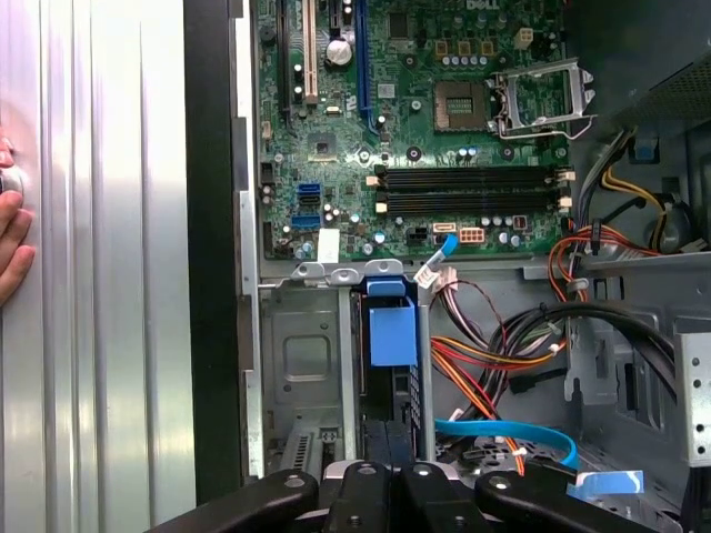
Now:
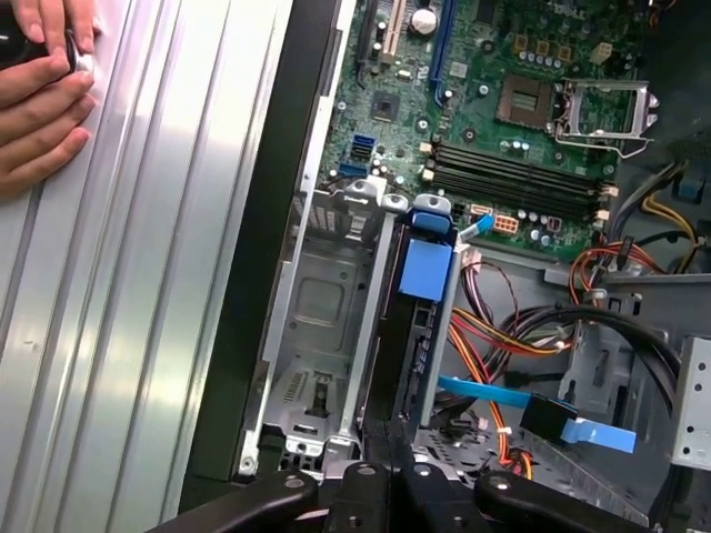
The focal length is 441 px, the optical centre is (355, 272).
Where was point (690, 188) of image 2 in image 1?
[646, 149]
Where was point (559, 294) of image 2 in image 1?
[543, 287]
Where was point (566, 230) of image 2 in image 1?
[533, 224]
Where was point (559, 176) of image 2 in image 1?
[513, 172]
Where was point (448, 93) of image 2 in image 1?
[381, 119]
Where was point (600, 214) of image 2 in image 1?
[563, 202]
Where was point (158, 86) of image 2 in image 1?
[91, 183]
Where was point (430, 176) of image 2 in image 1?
[383, 208]
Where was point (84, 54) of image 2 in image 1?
[7, 169]
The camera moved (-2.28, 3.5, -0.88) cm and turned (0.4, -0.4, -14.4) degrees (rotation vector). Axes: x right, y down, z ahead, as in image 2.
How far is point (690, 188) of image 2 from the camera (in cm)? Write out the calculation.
Same point in image 1: (646, 149)
Lens distortion: small
With the camera's turn undone = (646, 149) rotated by (-0.4, 0.4, 14.4) degrees = (671, 229)
Disparity in y = 229 − 188 = 41 px
Pixels from centre = 229 − 272 = -43 px
Depth = (focal length × move down − pixels from centre × move ahead) / disparity = (441 × 3.5 − (-43) × (-0.88)) / 41 = (1543.5 − 37.84) / 41 = 1505.66 / 41 = 36.7 cm
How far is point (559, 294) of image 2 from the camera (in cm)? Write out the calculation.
Same point in image 1: (543, 287)
Lens distortion: small
With the camera's turn undone = (543, 287) rotated by (-0.4, 0.4, 14.4) degrees = (537, 337)
Disparity in y = 337 − 294 = 43 px
Pixels from centre = 337 − 272 = 65 px
Depth = (focal length × move down − pixels from centre × move ahead) / disparity = (441 × 3.5 − 65 × (-0.88)) / 43 = (1543.5 − (-57.2)) / 43 = 1600.7 / 43 = 37.2 cm
